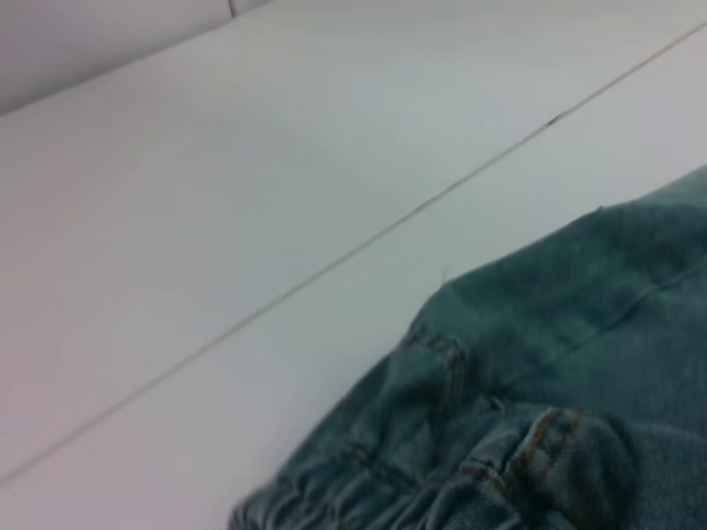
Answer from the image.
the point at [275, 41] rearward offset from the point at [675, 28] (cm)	20.1
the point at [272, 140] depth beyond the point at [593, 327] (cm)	26.8
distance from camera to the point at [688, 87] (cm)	54.8
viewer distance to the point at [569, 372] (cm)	33.3
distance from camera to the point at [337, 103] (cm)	66.3
